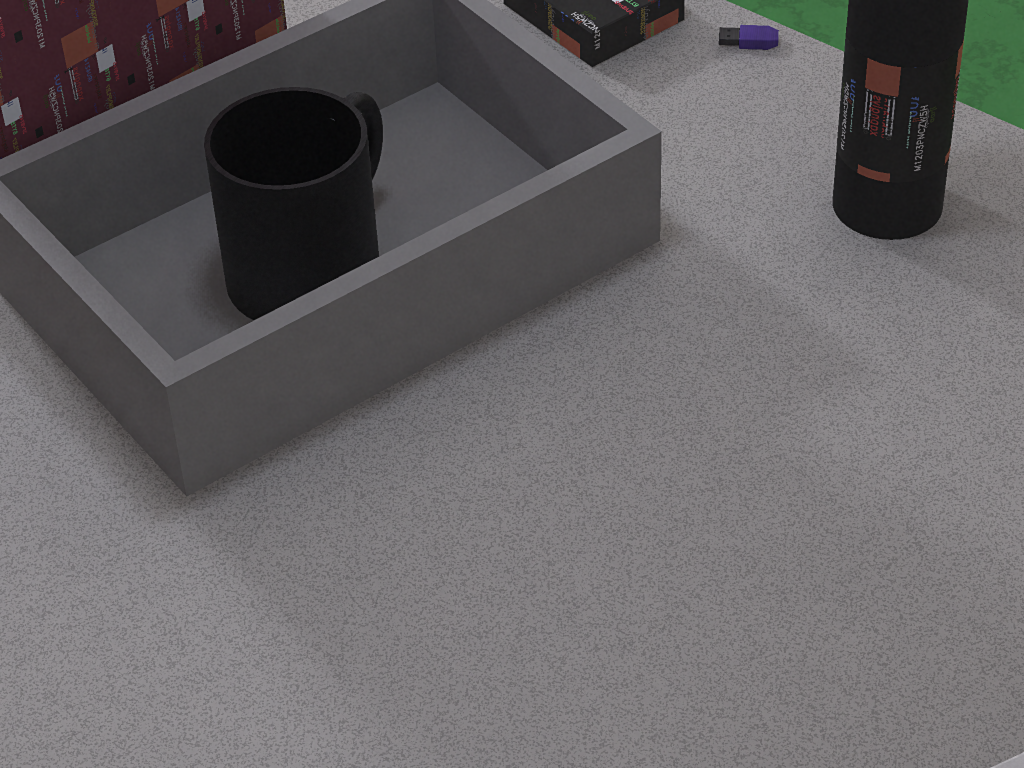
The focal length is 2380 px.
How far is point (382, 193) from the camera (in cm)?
131.5
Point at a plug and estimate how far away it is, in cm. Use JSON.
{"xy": [750, 37], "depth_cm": 140.0}
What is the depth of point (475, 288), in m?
1.209
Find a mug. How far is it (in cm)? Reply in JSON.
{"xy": [300, 219], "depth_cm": 118.7}
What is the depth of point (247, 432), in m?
1.162
